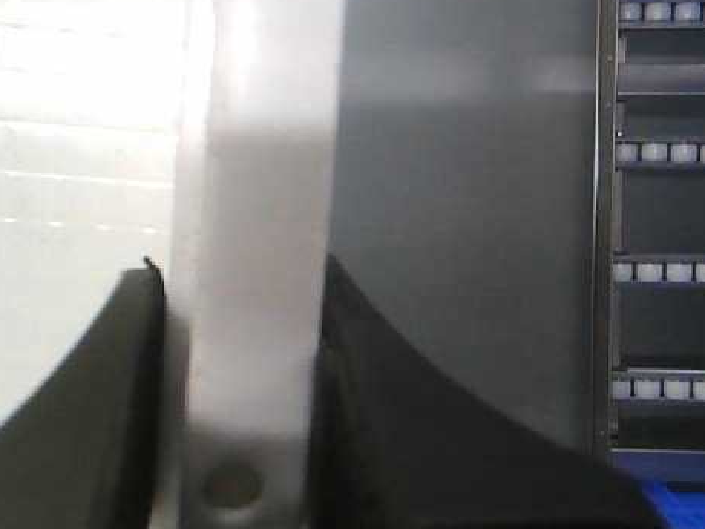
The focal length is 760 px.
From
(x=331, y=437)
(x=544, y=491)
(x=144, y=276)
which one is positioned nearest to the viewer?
(x=544, y=491)

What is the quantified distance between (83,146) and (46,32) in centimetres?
4.4

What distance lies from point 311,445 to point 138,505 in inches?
0.83

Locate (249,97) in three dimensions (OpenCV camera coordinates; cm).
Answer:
(-1.2, -1.9, 8.5)

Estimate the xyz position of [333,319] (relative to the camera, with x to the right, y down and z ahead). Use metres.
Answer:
(-0.002, 0.007, 0.096)

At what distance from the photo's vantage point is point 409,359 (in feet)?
0.286

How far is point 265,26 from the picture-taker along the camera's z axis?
8.5cm

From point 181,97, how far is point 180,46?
0.059 feet

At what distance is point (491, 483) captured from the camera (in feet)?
0.205

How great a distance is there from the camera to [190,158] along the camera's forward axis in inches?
3.52

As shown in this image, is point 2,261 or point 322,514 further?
point 2,261

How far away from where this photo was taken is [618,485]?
0.063 m

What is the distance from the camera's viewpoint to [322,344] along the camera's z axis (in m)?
0.092

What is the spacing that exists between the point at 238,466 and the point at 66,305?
0.697 ft

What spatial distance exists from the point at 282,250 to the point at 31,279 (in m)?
0.220

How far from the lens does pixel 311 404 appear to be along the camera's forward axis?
92 mm

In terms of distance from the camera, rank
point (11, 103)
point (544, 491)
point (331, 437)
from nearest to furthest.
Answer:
point (544, 491) → point (331, 437) → point (11, 103)

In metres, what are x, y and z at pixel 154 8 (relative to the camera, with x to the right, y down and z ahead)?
(-0.071, -0.092, 0.268)

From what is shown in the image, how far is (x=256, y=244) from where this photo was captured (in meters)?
0.087

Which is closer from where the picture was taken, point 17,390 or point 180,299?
point 180,299

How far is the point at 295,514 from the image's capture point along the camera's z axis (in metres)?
0.093

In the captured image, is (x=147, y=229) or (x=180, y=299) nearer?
(x=180, y=299)
